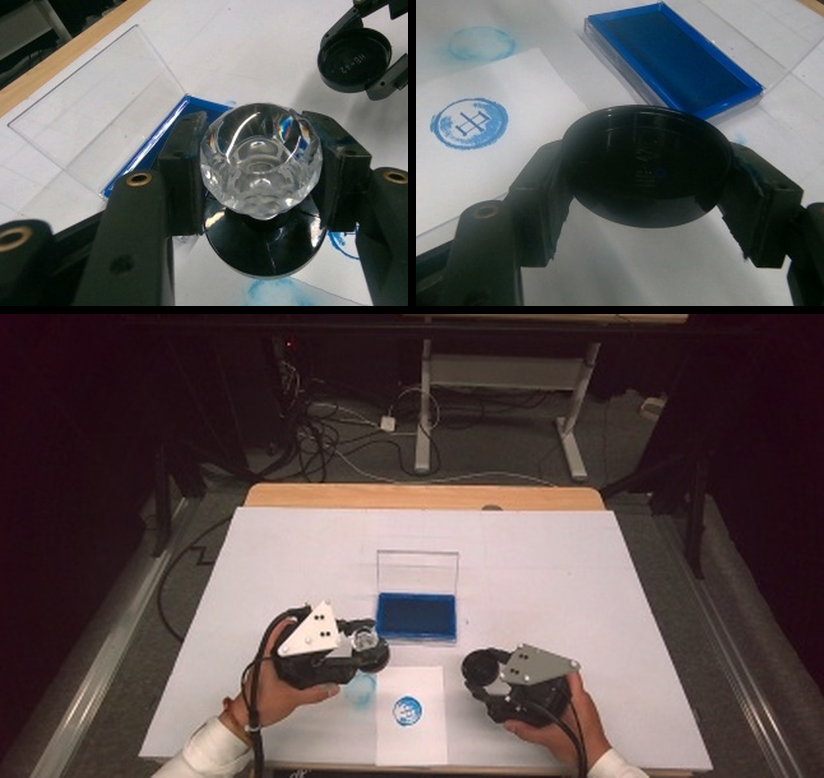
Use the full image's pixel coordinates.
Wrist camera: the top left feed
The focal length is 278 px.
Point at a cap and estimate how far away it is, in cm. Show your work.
Pixel: (354, 59)
Edges: (324, 82), (386, 36)
Size in the image = sqrt((386 - 324)^2 + (82 - 36)^2) = 77 px
Physical size: about 5.6 cm
Depth = focal length * physical size / size in the image = 278 * 5.6 / 77 = 20.2 cm
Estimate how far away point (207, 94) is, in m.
0.322
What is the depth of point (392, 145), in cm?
24.7
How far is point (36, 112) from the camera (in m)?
0.198
